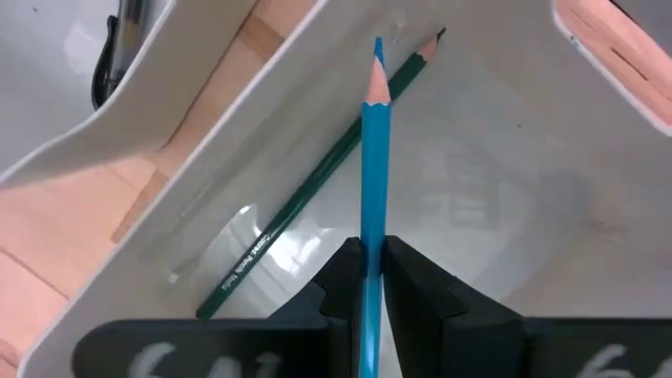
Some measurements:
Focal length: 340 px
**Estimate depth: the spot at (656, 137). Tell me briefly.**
Roughly 5.8in from the viewpoint.

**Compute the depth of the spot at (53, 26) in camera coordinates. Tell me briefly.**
Close to 6.1in.

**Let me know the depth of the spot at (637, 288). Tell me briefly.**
Roughly 6.3in.

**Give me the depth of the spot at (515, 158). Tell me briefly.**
Somewhere near 6.0in.

